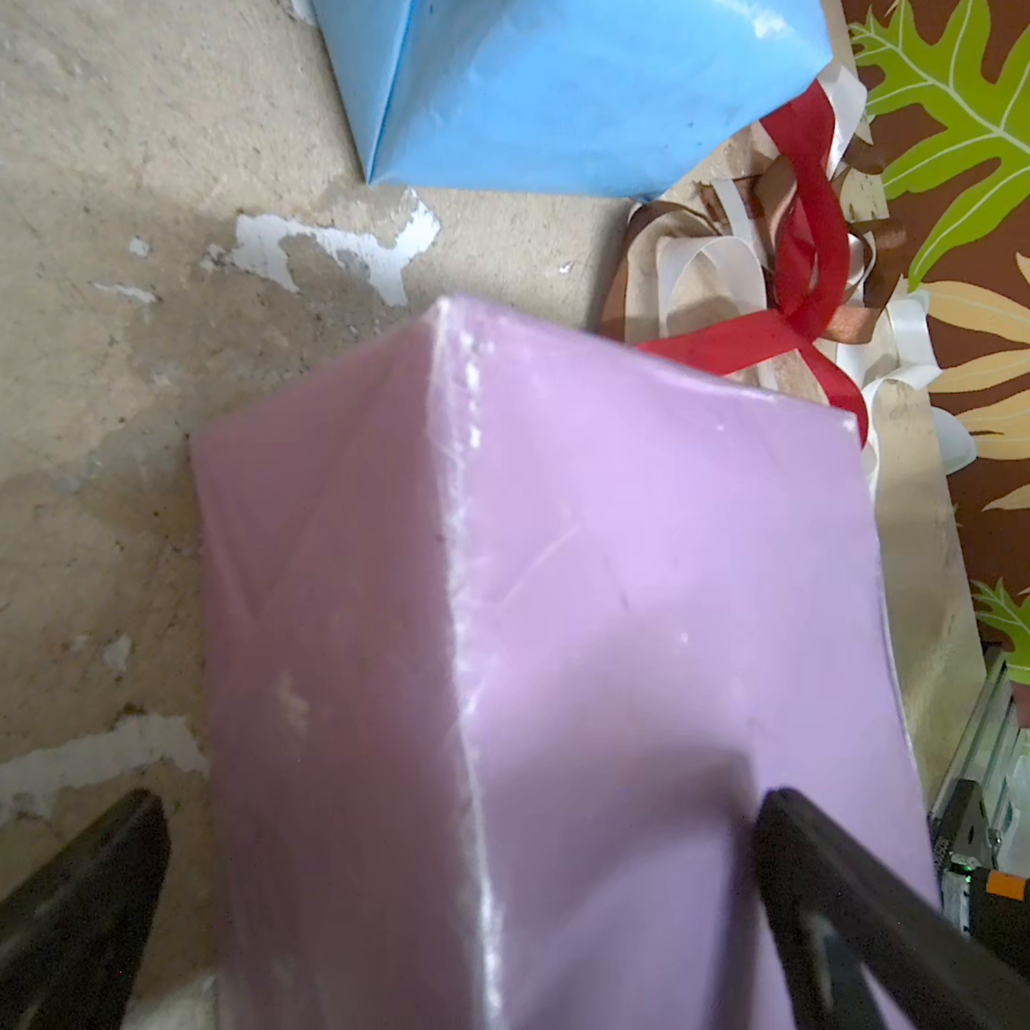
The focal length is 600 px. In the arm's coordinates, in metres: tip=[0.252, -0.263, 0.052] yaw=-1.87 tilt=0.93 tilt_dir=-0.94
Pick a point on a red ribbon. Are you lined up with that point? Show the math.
Red ribbon: pixel (809, 229)
Going straight down, the gripper lands at: (468, 827)
Error right in the picture ≈ 0.226 m
Error up in the picture ≈ 0.207 m
Picture right, in the arm's axes = (cos(yaw), sin(yaw)) = (cos(-1.87), sin(-1.87)) = (-0.295, -0.956)
Picture up, in the arm's axes = (-sin(yaw), cos(yaw)) = (0.956, -0.295)
Move = error right × picture right + error up × picture up = 0.226 × (-0.295, -0.956) + 0.207 × (0.956, -0.295) = (0.131, -0.277) m
Goal = tip + move = (0.252, -0.263) + (0.131, -0.277) = (0.383, -0.540) m
Length of the move = √(0.131² + (-0.277)²) = 0.306 m
Lined up (within 0.02 m)? 0.306 ≥ 0.02, so no
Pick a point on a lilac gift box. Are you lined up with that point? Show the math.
Lilac gift box: pixel (547, 594)
Going straight down, the gripper lands at: (468, 827)
Error right in the picture ≈ -0.014 m, after correcting for the viewing angle (in raw pixels, the point is right of the landing spot)
Error up in the picture ≈ 0.032 m
Picture right, in the arm's axes = (cos(yaw), sin(yaw)) = (cos(-1.87), sin(-1.87)) = (-0.295, -0.956)
Picture up, in the arm's axes = (-sin(yaw), cos(yaw)) = (0.956, -0.295)
Move = error right × picture right + error up × picture up = -0.014 × (-0.295, -0.956) + 0.032 × (0.956, -0.295) = (0.035, 0.004) m
Goal = tip + move = (0.252, -0.263) + (0.035, 0.004) = (0.287, -0.259) m
Length of the move = √(0.035² + 0.004²) = 0.035 m
Lined up (within 0.02 m)? 0.035 ≥ 0.02, so no
